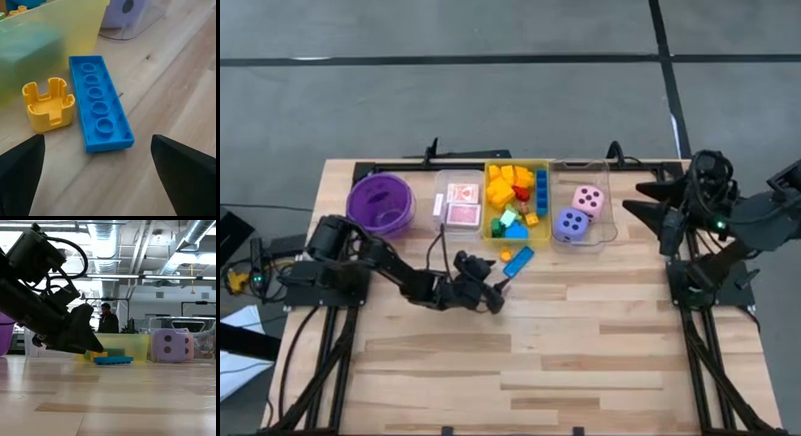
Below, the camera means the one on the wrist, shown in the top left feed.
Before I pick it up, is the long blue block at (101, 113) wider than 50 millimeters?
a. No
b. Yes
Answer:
a
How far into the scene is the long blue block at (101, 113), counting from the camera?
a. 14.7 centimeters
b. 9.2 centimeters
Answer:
a
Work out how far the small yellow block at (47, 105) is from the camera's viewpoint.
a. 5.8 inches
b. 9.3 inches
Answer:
a
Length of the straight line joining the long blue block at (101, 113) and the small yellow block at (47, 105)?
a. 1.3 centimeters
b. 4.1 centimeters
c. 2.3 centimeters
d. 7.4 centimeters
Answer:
b
